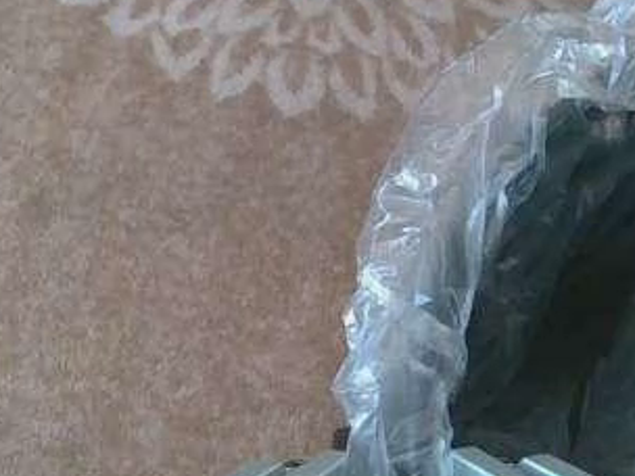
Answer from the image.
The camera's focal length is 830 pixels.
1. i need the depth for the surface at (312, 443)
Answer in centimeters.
46.6
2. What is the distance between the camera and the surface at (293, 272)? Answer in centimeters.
51.6
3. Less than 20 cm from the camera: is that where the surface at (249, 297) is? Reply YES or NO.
NO.
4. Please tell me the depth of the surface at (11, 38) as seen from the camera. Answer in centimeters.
57.9
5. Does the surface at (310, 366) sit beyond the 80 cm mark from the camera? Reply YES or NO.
NO.
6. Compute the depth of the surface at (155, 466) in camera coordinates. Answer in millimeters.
450
